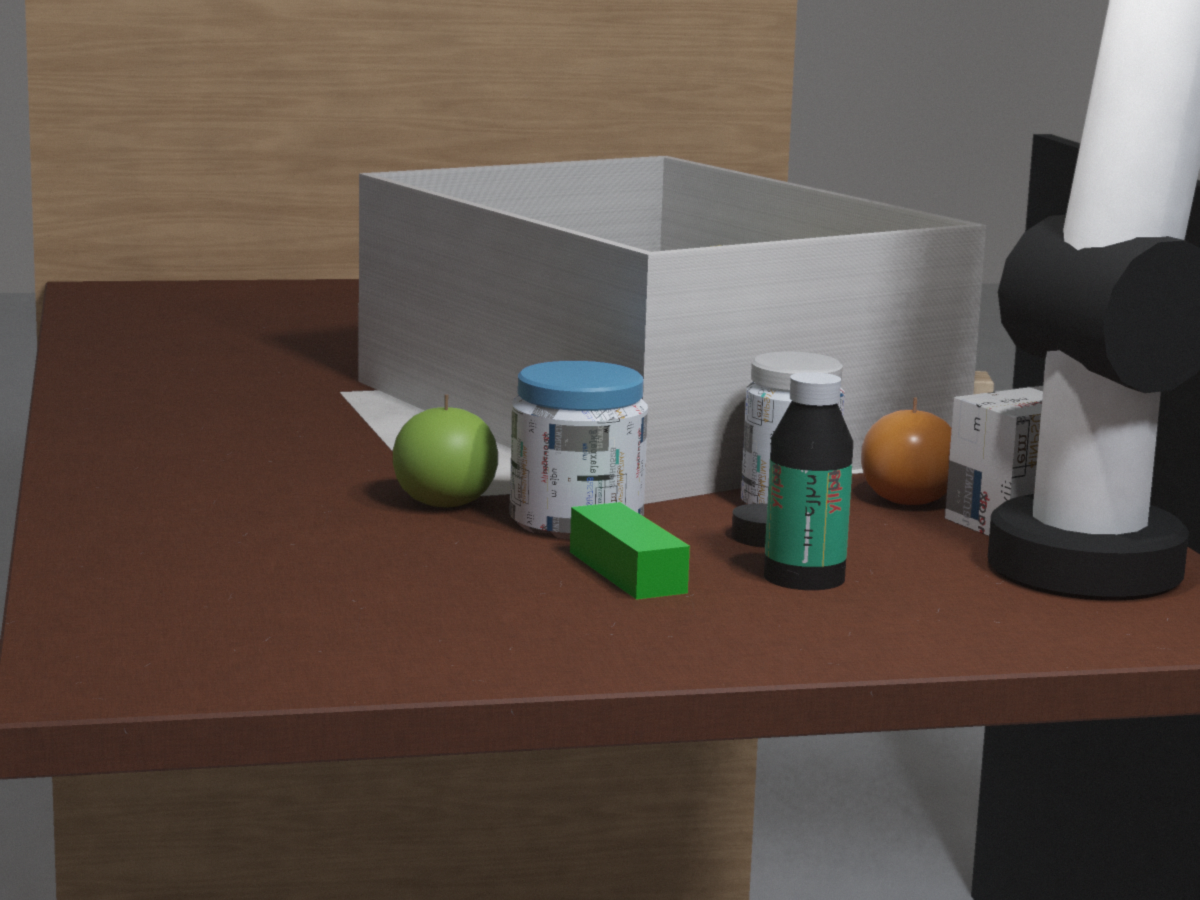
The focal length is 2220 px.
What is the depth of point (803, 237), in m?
1.78
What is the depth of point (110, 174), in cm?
216.8
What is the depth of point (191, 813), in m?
2.36
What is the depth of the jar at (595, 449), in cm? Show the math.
Actual span ≈ 8.5 cm
Opposite edges: (511, 448), (645, 451)
Span in the image = √((645 − 511)² + (451 − 448)²) = 134 px
Depth = focal length × actual span / span in the image = 2220 × 8.5 / 134 = 140.8 cm
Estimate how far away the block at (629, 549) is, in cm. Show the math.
Actual span ≈ 4.5 cm
Opposite edges: (610, 580), (648, 520)
Span in the image = √((648 − 610)² + (580 − 520)²) = 71 px
Depth = focal length × actual span / span in the image = 2220 × 4.5 / 71 = 140.7 cm
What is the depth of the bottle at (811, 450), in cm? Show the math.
Actual span ≈ 13.0 cm
Opposite edges: (803, 589), (816, 372)
Span in the image = √((816 − 803)² + (589 − 372)²) = 217 px
Depth = focal length × actual span / span in the image = 2220 × 13.0 / 217 = 133.0 cm
